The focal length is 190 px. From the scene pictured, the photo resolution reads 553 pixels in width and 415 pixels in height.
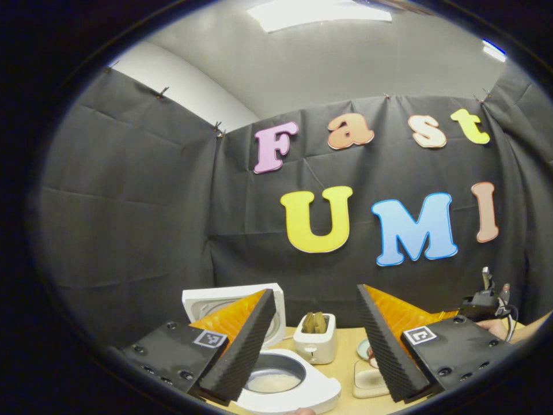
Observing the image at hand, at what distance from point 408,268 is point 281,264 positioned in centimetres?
58.8

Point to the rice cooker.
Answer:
[310,391]

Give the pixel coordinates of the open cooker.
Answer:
[287, 380]

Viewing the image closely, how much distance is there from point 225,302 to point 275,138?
1.018 meters

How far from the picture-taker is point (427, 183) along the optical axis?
598 millimetres

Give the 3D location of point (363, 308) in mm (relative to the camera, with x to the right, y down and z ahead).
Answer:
(61, 88, 108)

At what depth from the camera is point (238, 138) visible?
1.201 meters

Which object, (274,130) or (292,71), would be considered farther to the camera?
(292,71)

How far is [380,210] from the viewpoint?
2.265ft

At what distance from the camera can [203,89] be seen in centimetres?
164.1

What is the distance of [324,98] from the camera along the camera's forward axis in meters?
2.112

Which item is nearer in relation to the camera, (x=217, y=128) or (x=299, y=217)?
(x=299, y=217)

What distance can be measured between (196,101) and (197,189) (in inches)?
52.05

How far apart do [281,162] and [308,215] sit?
380mm

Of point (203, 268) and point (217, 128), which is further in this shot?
point (217, 128)

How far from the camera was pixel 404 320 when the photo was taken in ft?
0.222

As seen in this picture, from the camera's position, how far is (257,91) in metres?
2.089

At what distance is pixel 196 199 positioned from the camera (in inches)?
40.94

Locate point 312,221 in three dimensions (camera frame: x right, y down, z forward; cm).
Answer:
(16.8, 7.6, 84.9)
